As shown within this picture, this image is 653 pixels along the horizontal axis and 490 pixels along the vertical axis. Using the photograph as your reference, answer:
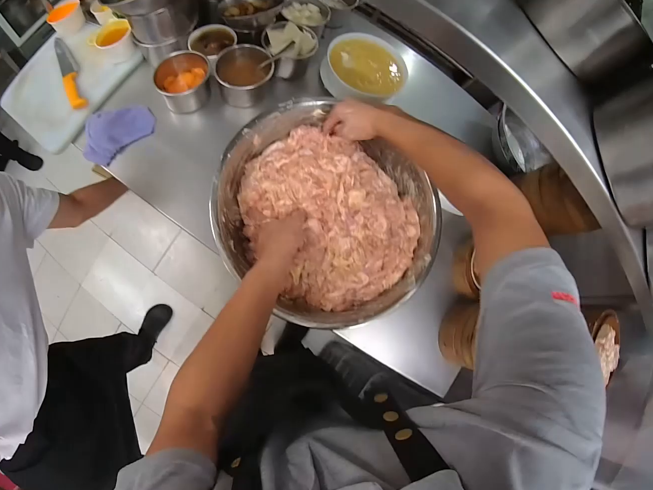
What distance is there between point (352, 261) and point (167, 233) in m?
1.147

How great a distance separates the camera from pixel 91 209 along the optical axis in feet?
1.915

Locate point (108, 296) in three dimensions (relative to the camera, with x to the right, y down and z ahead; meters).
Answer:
(-1.017, 0.247, 1.174)

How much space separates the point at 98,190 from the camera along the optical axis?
0.578 metres

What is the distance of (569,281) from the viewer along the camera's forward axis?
20.8cm

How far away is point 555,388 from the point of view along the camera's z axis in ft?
0.455

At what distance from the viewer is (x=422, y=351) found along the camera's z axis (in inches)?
26.00

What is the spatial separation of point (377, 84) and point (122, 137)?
0.558m

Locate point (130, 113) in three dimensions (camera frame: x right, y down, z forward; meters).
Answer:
(-0.403, -0.280, 0.510)

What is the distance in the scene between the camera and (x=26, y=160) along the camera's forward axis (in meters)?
1.093

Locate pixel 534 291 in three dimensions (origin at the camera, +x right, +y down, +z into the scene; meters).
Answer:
(0.170, 0.036, 0.207)

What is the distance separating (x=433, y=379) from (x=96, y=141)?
35.56 inches

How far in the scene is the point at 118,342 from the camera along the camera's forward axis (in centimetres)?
75.8

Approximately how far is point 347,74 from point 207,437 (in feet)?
2.206

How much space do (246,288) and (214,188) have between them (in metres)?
0.180

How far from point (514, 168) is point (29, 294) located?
1.057 metres

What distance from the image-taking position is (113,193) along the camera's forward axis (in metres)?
0.614

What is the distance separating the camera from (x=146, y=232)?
1.289 metres
